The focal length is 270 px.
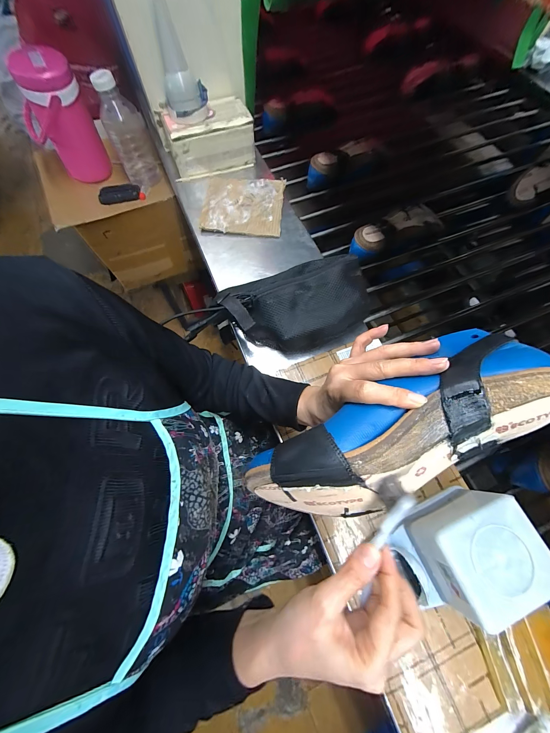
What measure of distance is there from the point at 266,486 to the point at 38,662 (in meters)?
0.149

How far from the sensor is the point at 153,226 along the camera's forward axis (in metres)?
0.799

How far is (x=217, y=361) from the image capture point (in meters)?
0.391

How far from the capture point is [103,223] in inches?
29.28

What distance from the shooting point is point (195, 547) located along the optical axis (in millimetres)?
222

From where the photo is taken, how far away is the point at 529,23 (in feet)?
2.603

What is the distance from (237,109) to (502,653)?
1043mm

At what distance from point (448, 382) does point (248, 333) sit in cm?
33.2

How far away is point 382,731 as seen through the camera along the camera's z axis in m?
0.835

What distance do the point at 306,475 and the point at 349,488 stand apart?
0.110 ft

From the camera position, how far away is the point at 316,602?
19.3 cm

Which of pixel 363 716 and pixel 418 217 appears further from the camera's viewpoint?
pixel 363 716

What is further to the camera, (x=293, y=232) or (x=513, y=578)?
(x=293, y=232)

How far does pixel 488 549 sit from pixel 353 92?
4.288 ft

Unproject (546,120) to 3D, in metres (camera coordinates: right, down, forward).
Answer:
(0.846, -0.767, 0.827)

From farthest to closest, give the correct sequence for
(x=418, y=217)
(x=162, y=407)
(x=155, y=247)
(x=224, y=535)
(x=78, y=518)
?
(x=155, y=247)
(x=418, y=217)
(x=224, y=535)
(x=162, y=407)
(x=78, y=518)

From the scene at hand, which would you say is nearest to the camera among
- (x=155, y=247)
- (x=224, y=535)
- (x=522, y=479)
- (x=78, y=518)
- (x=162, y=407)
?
(x=78, y=518)

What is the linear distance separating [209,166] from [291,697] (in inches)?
65.94

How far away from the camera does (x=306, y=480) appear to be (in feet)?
0.636

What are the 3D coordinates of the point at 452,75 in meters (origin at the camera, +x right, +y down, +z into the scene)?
(0.584, -0.957, 0.872)

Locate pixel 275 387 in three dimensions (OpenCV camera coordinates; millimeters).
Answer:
(0, 28, 342)

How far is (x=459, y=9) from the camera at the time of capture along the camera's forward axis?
80.9 cm

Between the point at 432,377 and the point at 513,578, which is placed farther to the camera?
the point at 513,578
